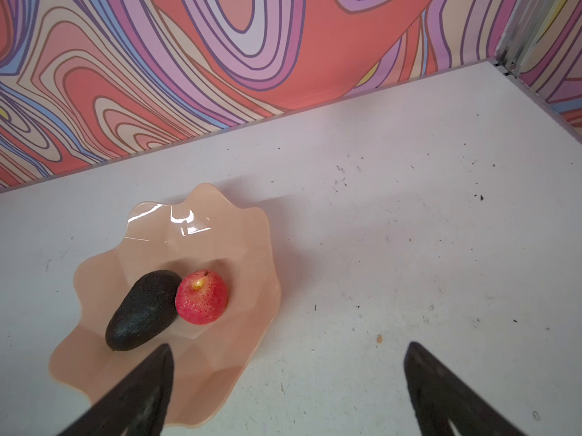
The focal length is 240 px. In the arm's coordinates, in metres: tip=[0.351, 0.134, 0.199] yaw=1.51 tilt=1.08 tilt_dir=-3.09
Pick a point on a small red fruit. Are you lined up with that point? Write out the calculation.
Small red fruit: at (203, 294)
Spot straight below the gripper: (326, 379)
Gap right in the image ≈ -0.128 m
Gap up in the image ≈ 0.078 m
Image right, in the arm's axes = (cos(yaw), sin(yaw)) = (cos(1.51), sin(1.51)) = (0.061, 0.998)
Image up, in the arm's axes = (-sin(yaw), cos(yaw)) = (-0.998, 0.061)
Move = gap right · image right + gap up · image up = -0.128 · (0.061, 0.998) + 0.078 · (-0.998, 0.061) = (-0.086, -0.123) m
Goal = tip + move = (0.351, 0.134) + (-0.086, -0.123) = (0.265, 0.011) m
Length of the move = √((-0.086)² + (-0.123)²) = 0.150 m
Lined up (within 0.02 m)? 0.150 ≥ 0.02, so no
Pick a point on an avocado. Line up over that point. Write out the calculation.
Avocado: at (144, 314)
Spot straight below the gripper: (326, 379)
Gap right in the image ≈ -0.194 m
Gap up in the image ≈ 0.061 m
Image right, in the arm's axes = (cos(yaw), sin(yaw)) = (cos(1.51), sin(1.51)) = (0.061, 0.998)
Image up, in the arm's axes = (-sin(yaw), cos(yaw)) = (-0.998, 0.061)
Move = gap right · image right + gap up · image up = -0.194 · (0.061, 0.998) + 0.061 · (-0.998, 0.061) = (-0.073, -0.190) m
Goal = tip + move = (0.351, 0.134) + (-0.073, -0.190) = (0.278, -0.056) m
Length of the move = √((-0.073)² + (-0.190)²) = 0.204 m
Lined up before the move (within 0.02 m)? 0.204 ≥ 0.02, so no
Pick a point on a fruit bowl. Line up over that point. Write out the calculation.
Fruit bowl: at (193, 235)
Spot straight below the gripper: (326, 379)
Gap right in the image ≈ -0.171 m
Gap up in the image ≈ 0.168 m
Image right, in the arm's axes = (cos(yaw), sin(yaw)) = (cos(1.51), sin(1.51)) = (0.061, 0.998)
Image up, in the arm's axes = (-sin(yaw), cos(yaw)) = (-0.998, 0.061)
Move = gap right · image right + gap up · image up = -0.171 · (0.061, 0.998) + 0.168 · (-0.998, 0.061) = (-0.178, -0.160) m
Goal = tip + move = (0.351, 0.134) + (-0.178, -0.160) = (0.173, -0.026) m
Length of the move = √((-0.178)² + (-0.160)²) = 0.239 m
Lined up before the move (within 0.02 m)? 0.239 ≥ 0.02, so no
